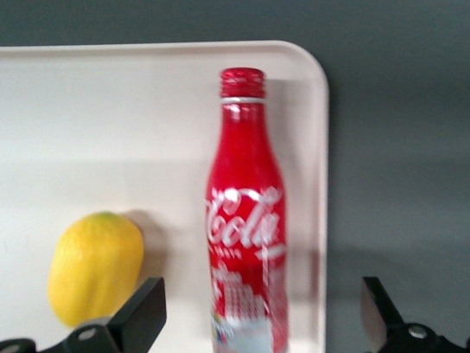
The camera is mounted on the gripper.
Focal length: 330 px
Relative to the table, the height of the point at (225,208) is 4.9 cm.
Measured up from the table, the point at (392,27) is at 0.0 cm.
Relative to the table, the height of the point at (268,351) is 4.5 cm.
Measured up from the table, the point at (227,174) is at 4.5 cm.
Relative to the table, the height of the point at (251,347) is 4.9 cm.
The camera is 24.0 cm above the table.
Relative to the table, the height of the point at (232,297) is 4.9 cm.
